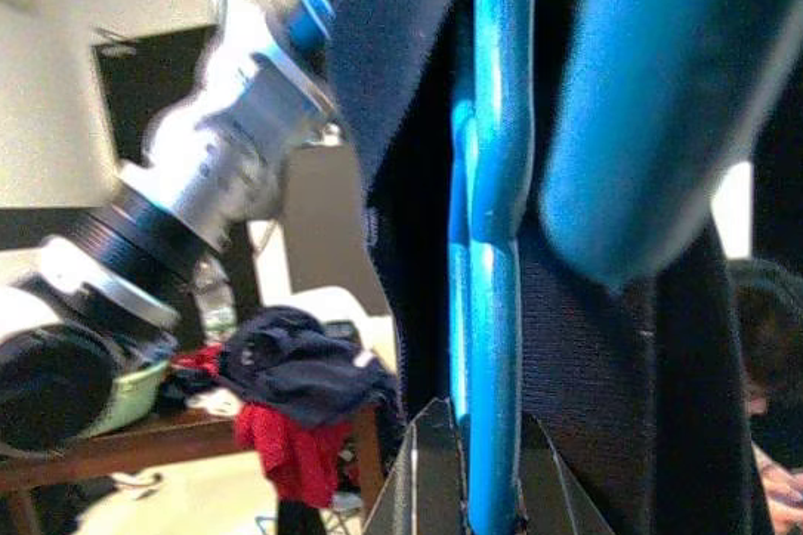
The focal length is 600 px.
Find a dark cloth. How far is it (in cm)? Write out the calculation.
Pixel: (280, 361)
Edges: (237, 332), (356, 409)
Size in the image = √((356 - 237)² + (409 - 332)²) = 142 px
Real size ≈ 23.4 cm
Depth = focal length · real size / size in the image = 600 · 23.4 / 142 = 98.9 cm
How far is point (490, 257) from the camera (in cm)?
7.6
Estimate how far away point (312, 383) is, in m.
0.93
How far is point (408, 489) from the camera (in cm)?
7.6
